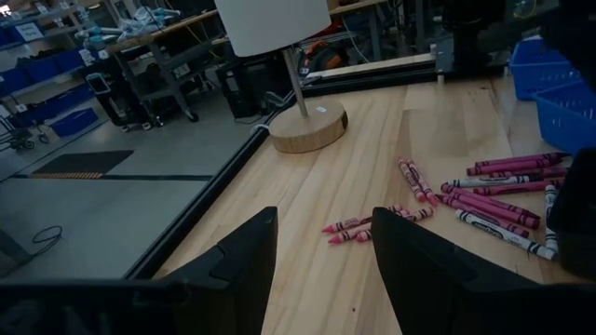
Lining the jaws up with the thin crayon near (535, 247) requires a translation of 18.5cm right and 9.0cm down.
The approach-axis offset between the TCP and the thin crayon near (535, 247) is 11.5cm.
